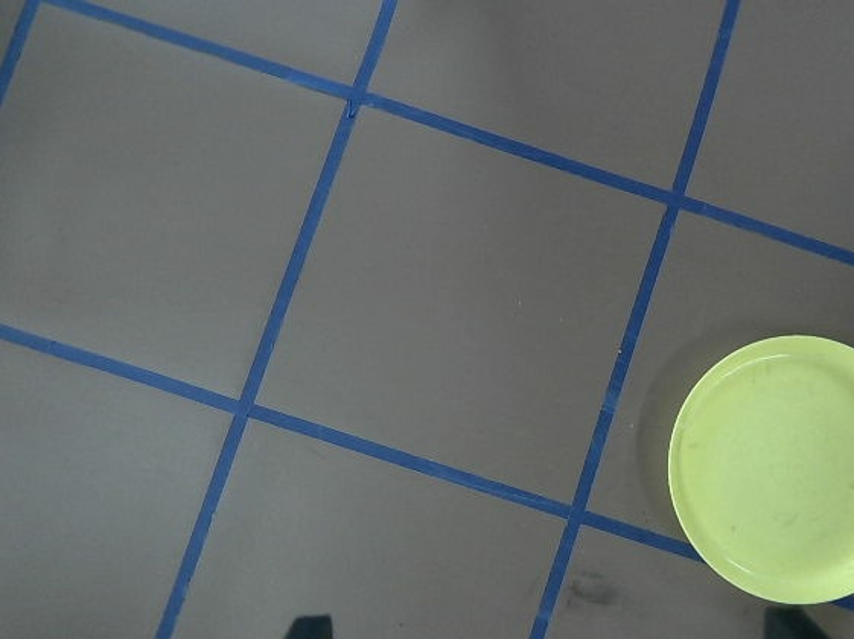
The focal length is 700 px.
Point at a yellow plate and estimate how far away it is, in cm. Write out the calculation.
Position in the image: (799, 457)
Opposite edges: (799, 336), (799, 603)
Apparent size = 603 − 336 = 267 px
Physical size ≈ 18.4 cm
Distance = focal length × physical size / apparent size = 700 × 18.4 / 267 = 48.2 cm
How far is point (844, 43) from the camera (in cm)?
51.9
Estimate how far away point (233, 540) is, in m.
0.485
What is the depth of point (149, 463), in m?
0.485
